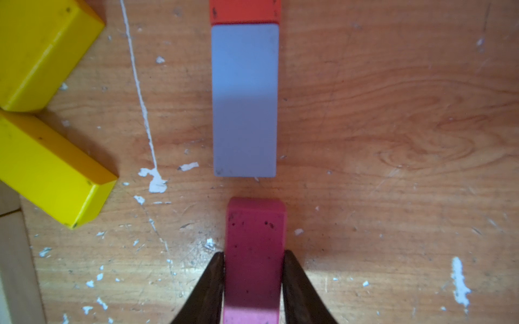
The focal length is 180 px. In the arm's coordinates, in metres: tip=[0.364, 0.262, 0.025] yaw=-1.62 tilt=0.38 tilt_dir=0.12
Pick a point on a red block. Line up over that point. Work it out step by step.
Red block: at (256, 217)
Going straight down, the gripper lands at: (255, 261)
Gap right in the picture: about 0.002 m
Gap up in the picture: about 0.025 m
Picture right, in the arm's axes = (cos(yaw), sin(yaw)) = (cos(-1.62), sin(-1.62)) = (-0.049, -0.999)
Picture up, in the arm's axes = (-sin(yaw), cos(yaw)) = (0.999, -0.049)
Move = gap right * picture right + gap up * picture up = 0.002 * (-0.049, -0.999) + 0.025 * (0.999, -0.049) = (0.025, -0.003) m
Goal = tip + move = (0.364, 0.262) + (0.025, -0.003) = (0.389, 0.259) m
Length of the move = sqrt(0.025^2 + (-0.003)^2) = 0.025 m
Lined up already (within 0.02 m)? 0.025 >= 0.02, so no
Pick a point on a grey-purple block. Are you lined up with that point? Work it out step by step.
Grey-purple block: at (244, 45)
Going straight down, the gripper lands at: (255, 261)
Gap right in the picture: about -0.005 m
Gap up in the picture: about 0.097 m
Picture right, in the arm's axes = (cos(yaw), sin(yaw)) = (cos(-1.62), sin(-1.62)) = (-0.049, -0.999)
Picture up, in the arm's axes = (-sin(yaw), cos(yaw)) = (0.999, -0.049)
Move = gap right * picture right + gap up * picture up = -0.005 * (-0.049, -0.999) + 0.097 * (0.999, -0.049) = (0.097, 0.000) m
Goal = tip + move = (0.364, 0.262) + (0.097, 0.000) = (0.461, 0.262) m
Length of the move = sqrt(0.097^2 + 0.000^2) = 0.097 m
Lined up (within 0.02 m)? 0.097 >= 0.02, so no
